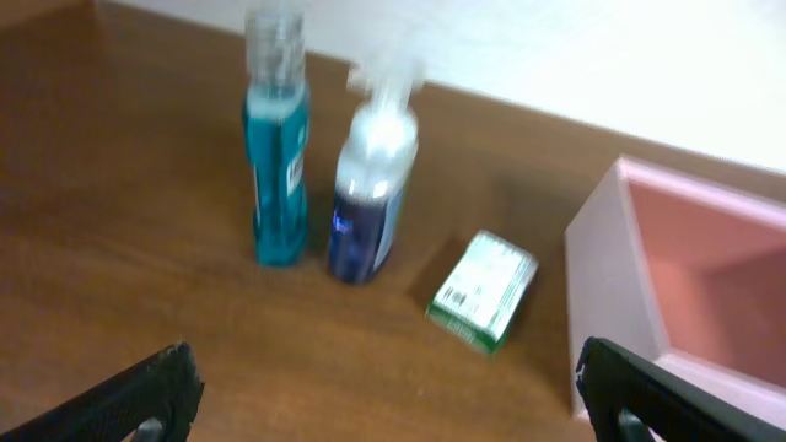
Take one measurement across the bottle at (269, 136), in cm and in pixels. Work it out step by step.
Actual size ≈ 3.7 cm
Opposite edges: (245, 136), (307, 136)
Size in the image = 307 - 245 = 62 px
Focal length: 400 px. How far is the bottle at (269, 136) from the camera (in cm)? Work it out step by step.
Distance from the camera = focal length · actual size / size in the image = 400 · 3.7 / 62 = 23.9 cm
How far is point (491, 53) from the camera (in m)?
0.56
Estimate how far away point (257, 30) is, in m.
0.20
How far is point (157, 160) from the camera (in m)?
0.36
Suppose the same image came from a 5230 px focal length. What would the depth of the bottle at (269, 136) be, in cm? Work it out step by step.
Distance from the camera = focal length · actual size / size in the image = 5230 · 3.7 / 62 = 312.1 cm
